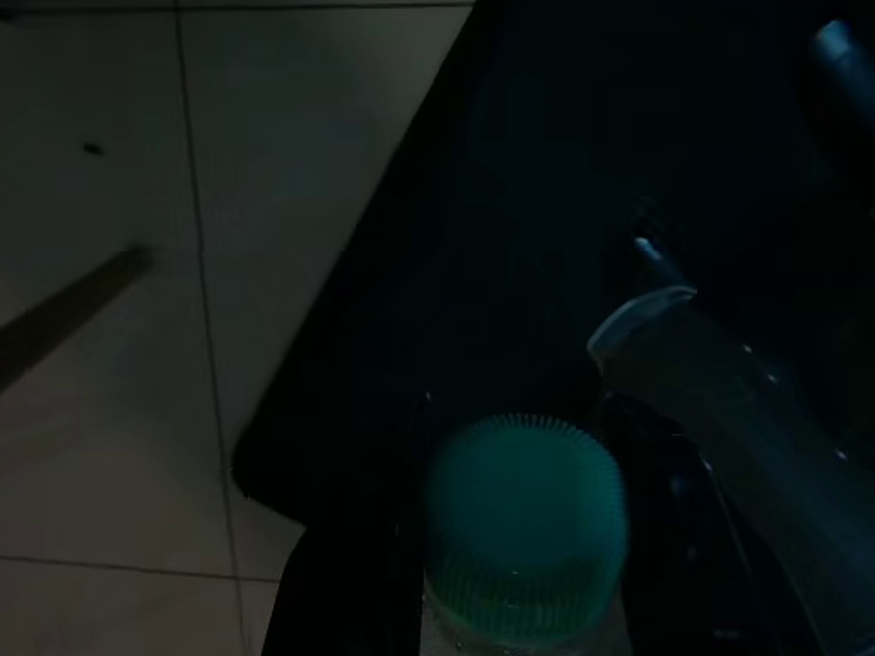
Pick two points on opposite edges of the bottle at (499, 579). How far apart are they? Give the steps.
Real span ≈ 2.3 cm
Edge pixels: (426, 579), (617, 579)
Span in the image = 617 − 426 = 191 px
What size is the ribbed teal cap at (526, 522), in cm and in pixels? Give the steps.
Real span ≈ 2.9 cm
Edge pixels: (526, 415), (526, 648)
Span in the image = 648 − 415 = 233 px
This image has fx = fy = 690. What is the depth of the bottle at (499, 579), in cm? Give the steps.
Distance from the camera = focal length × real span ÷ span in the image = 690 × 2.3 ÷ 191 = 8.3 cm
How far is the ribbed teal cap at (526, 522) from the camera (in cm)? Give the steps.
Distance from the camera = focal length × real span ÷ span in the image = 690 × 2.9 ÷ 233 = 8.6 cm
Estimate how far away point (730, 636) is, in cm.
6.7
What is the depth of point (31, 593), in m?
0.83
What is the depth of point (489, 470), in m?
0.09
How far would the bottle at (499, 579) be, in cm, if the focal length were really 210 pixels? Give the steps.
Distance from the camera = focal length × real span ÷ span in the image = 210 × 2.3 ÷ 191 = 2.5 cm
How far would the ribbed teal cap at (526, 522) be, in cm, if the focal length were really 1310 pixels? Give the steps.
Distance from the camera = focal length × real span ÷ span in the image = 1310 × 2.9 ÷ 233 = 16.3 cm
